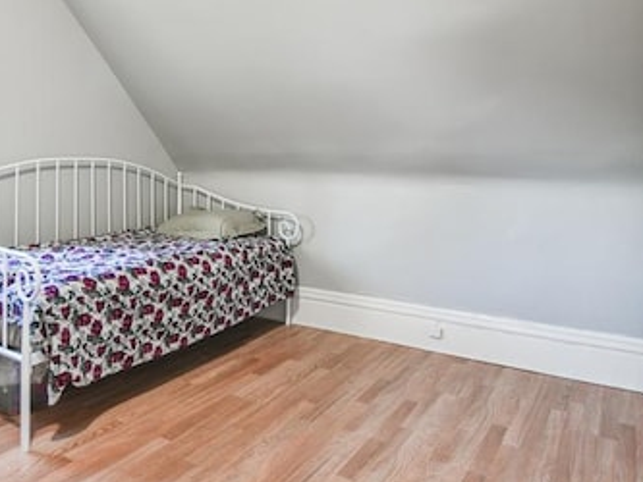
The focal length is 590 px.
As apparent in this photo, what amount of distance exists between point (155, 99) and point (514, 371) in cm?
258

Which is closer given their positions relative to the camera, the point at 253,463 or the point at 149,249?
the point at 253,463

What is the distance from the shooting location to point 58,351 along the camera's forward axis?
2131mm

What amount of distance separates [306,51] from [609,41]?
1.31m

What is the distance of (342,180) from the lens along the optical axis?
362 centimetres

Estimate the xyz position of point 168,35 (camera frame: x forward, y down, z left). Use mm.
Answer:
(3125, -1155, 856)

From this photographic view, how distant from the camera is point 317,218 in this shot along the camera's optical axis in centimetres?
372

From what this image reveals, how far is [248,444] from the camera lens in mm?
2300

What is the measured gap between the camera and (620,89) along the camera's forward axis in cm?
263

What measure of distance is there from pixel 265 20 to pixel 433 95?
0.91 m

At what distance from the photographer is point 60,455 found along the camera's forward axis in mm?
2104

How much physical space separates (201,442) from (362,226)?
1.71 m

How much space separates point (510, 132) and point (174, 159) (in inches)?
89.3

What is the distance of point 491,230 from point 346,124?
37.4 inches

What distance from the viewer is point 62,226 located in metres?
3.28

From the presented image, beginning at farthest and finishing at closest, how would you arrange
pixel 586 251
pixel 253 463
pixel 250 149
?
pixel 250 149, pixel 586 251, pixel 253 463

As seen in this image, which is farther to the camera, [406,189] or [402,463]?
[406,189]

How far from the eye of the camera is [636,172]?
9.59 ft

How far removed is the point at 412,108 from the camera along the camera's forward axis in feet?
9.94

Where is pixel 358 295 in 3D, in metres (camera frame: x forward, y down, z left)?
(3.68, 0.32, -0.20)

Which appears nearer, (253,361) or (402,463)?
(402,463)

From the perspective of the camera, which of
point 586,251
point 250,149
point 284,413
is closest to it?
point 284,413

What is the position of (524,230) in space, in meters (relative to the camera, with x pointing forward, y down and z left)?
(3.22, -0.07, -1.02)
